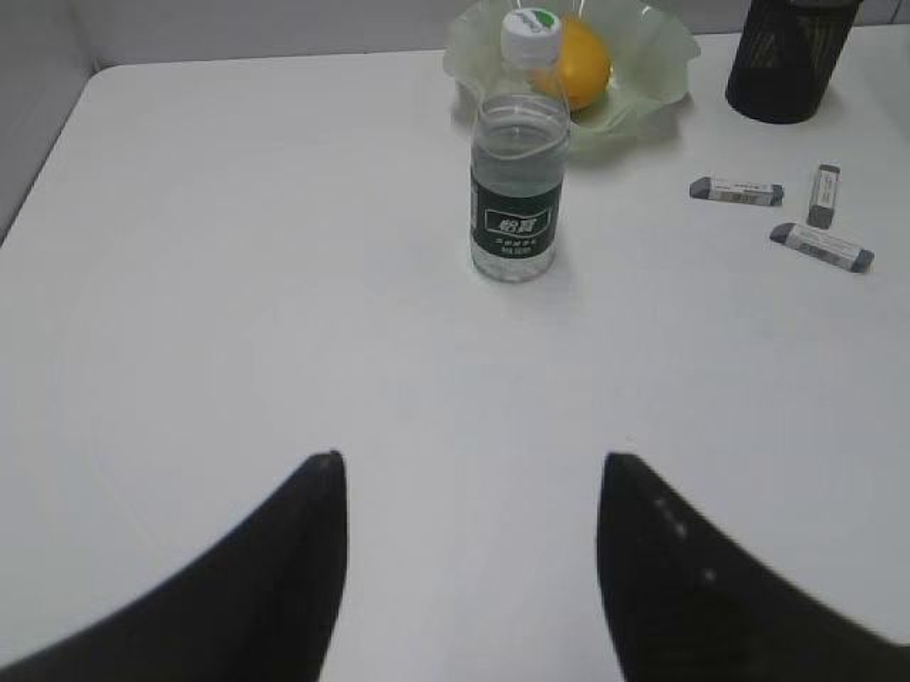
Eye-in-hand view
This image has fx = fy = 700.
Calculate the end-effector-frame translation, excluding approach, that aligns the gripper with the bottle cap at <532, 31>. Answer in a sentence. You'd go 1.4 inches to the right and 3.2 inches up.
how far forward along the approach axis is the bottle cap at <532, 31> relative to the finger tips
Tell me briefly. Around 11.5 inches to go.
